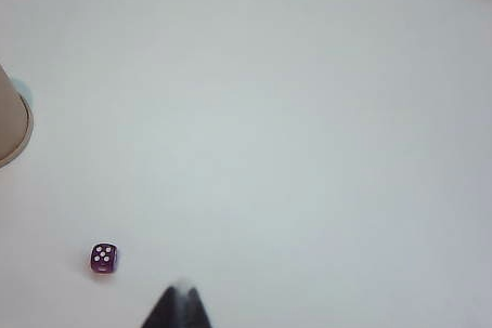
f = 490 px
Would you say the dice at (104,254) is left or right of the gripper? -> It's left for the dice at (104,254).
how much further forward from the jaw tips to the dice at (104,254) -> The dice at (104,254) is 0.115 meters ahead.
